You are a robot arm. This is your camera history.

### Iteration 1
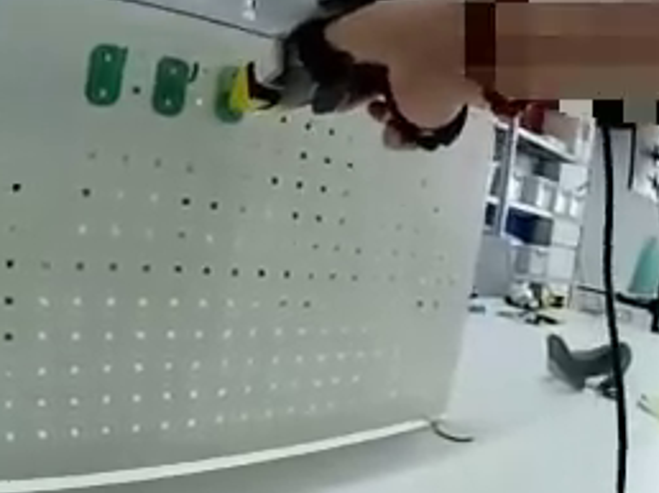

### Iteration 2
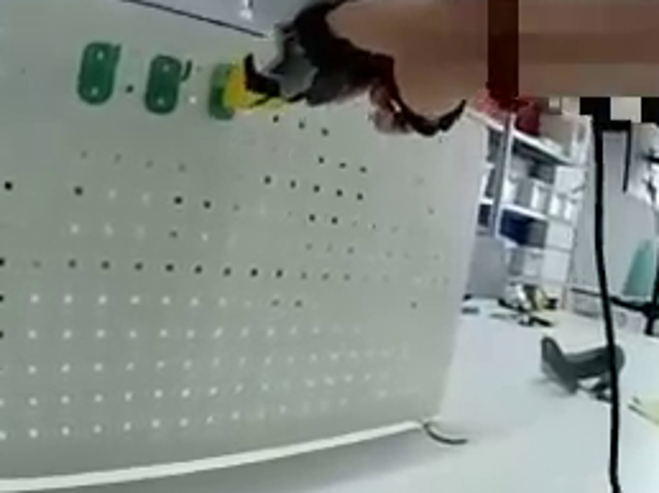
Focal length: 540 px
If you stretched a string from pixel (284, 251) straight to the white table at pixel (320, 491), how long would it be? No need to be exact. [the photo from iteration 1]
8 in.
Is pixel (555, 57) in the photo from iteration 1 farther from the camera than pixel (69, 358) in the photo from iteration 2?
No.
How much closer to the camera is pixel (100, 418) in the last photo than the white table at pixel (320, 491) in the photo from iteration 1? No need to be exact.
2 in.
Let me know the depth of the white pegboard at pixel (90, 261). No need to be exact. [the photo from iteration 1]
14 in.
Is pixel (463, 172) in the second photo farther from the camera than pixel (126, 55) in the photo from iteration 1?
Yes.
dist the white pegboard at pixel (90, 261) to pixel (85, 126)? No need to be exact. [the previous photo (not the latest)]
4 in.
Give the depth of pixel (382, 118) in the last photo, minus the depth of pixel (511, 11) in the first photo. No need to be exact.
4 in.
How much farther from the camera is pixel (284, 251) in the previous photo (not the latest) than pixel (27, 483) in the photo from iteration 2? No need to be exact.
5 in.
